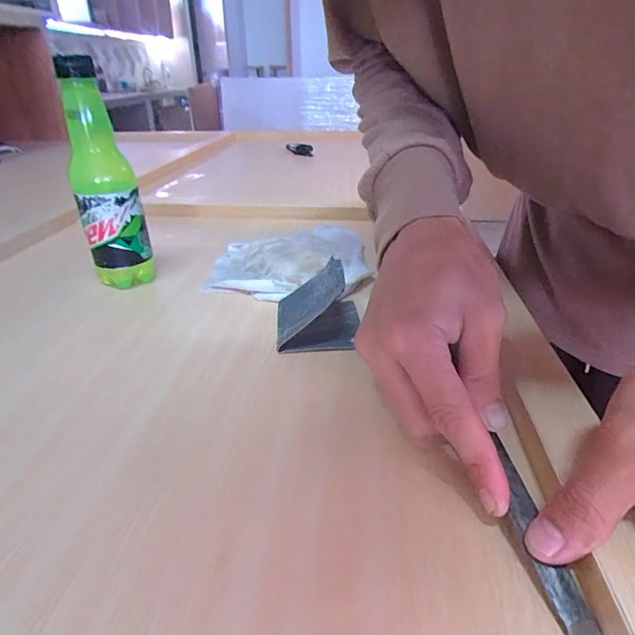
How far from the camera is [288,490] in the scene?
0.733 feet

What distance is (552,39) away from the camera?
0.20 meters

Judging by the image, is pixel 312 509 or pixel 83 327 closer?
pixel 312 509

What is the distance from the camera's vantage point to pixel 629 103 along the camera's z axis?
19.0 cm

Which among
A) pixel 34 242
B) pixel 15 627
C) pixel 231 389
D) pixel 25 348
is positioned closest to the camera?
pixel 15 627

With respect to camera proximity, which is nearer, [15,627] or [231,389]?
[15,627]

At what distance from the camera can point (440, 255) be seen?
0.750ft

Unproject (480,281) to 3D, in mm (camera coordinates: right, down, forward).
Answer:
(88, -20, 230)

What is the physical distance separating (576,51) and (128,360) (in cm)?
33.1

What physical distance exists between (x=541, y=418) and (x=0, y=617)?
270 millimetres

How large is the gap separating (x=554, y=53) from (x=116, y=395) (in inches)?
12.60

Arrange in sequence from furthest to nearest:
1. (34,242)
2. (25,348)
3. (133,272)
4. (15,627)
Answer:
(34,242), (133,272), (25,348), (15,627)

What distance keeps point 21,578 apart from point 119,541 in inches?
1.55

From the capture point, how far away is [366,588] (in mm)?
179

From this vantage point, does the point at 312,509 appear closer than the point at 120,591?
No

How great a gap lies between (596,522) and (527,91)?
216 millimetres

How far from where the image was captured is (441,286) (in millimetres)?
221

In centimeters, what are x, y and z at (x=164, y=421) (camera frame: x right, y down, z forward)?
(-9.6, 6.6, 26.7)

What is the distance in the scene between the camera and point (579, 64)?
19.8 centimetres

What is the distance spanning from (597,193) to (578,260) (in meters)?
0.13

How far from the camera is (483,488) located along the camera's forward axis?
7.87 inches

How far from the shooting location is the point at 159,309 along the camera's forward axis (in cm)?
39.9

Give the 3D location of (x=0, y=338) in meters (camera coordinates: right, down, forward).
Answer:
(-0.277, 0.019, 0.371)
